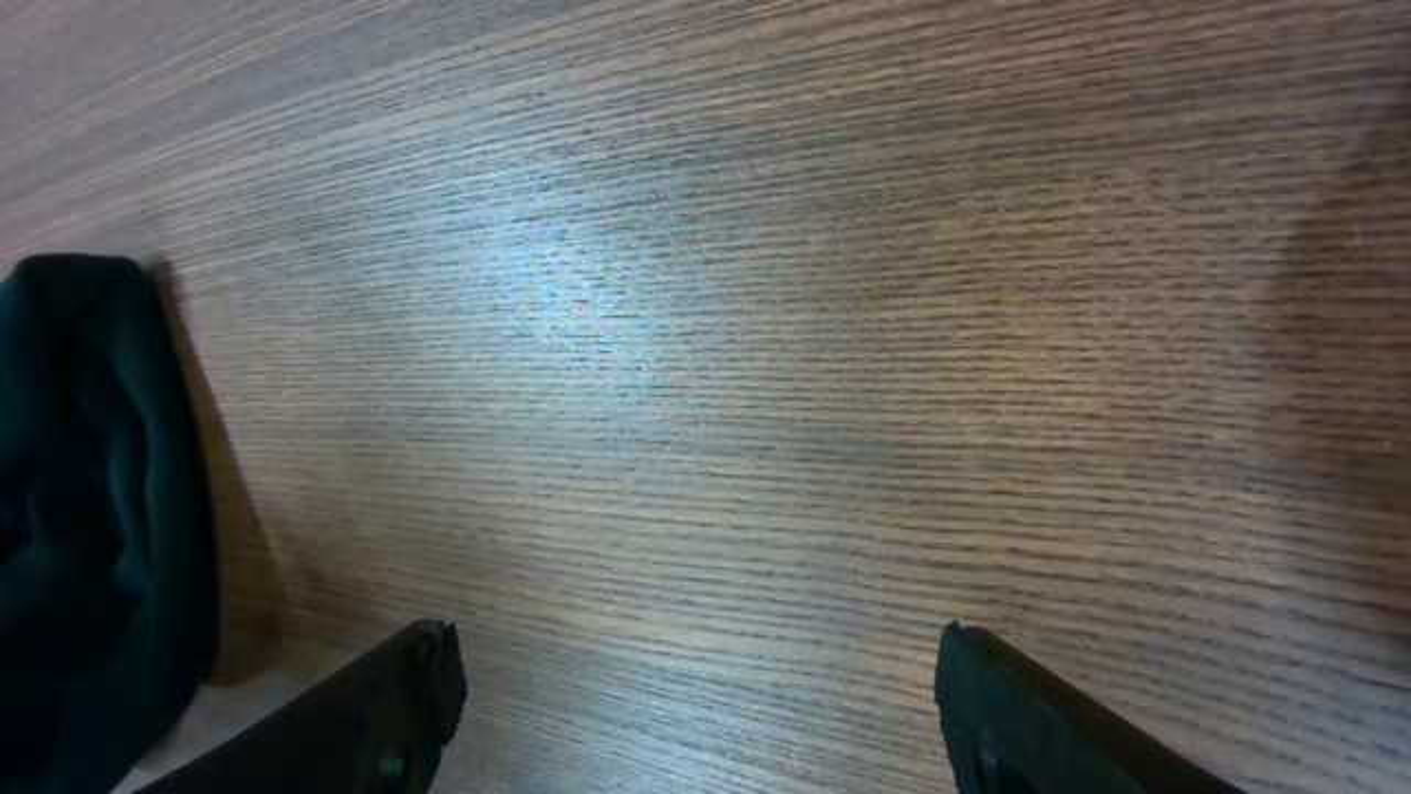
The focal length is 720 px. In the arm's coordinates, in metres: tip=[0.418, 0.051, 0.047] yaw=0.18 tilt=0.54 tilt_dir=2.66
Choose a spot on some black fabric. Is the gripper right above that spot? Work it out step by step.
Black fabric: pixel (104, 503)
Spot straight below the gripper: (819, 537)
Gap right in the image ≈ -0.273 m
Gap up in the image ≈ -0.026 m, ignoring height (the point only appears above the landing spot because of the viewpoint)
Image right, in the arm's axes = (cos(yaw), sin(yaw)) = (cos(0.18), sin(0.18)) = (0.984, 0.179)
Image up, in the arm's axes = (-sin(yaw), cos(yaw)) = (-0.179, 0.984)
Move = gap right * image right + gap up * image up = -0.273 * (0.984, 0.179) + (-0.026) * (-0.179, 0.984) = (-0.264, -0.074) m
New position = tip + move = (0.418, 0.051) + (-0.264, -0.074) = (0.154, -0.023) m
Distance to move = sqrt((-0.264)^2 + (-0.074)^2) = 0.274 m
Lined up (within 0.02 m)? 0.274 >= 0.02, so no
